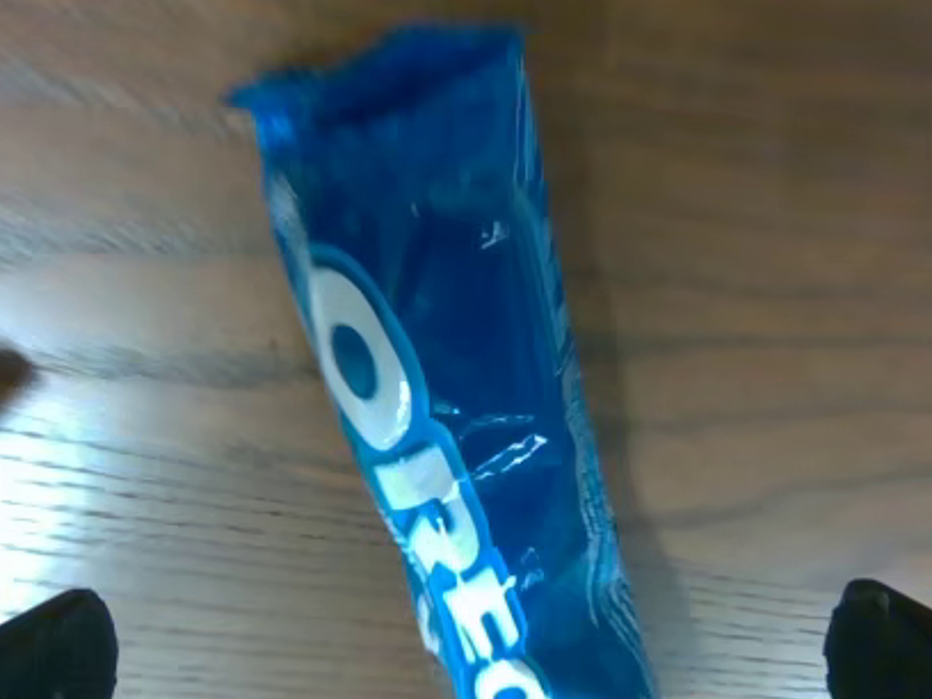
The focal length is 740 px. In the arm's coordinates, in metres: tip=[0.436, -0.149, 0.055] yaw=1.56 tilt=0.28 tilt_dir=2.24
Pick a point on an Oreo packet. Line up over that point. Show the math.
Oreo packet: pixel (396, 133)
Going straight down, the gripper lands at: (431, 553)
Offset right in the image: about -0.004 m
Offset up in the image: about 0.063 m
Image right, in the arm's axes = (cos(yaw), sin(yaw)) = (cos(1.56), sin(1.56)) = (0.011, 1.000)
Image up, in the arm's axes = (-sin(yaw), cos(yaw)) = (-1.000, 0.011)
Move = offset right * image right + offset up * image up = -0.004 * (0.011, 1.000) + 0.063 * (-1.000, 0.011) = (-0.063, -0.003) m
New position = tip + move = (0.436, -0.149) + (-0.063, -0.003) = (0.373, -0.152) m
Distance to move = sqrt((-0.063)^2 + (-0.003)^2) = 0.063 m
Lined up to begin with (within 0.02 m)? 0.063 >= 0.02, so no
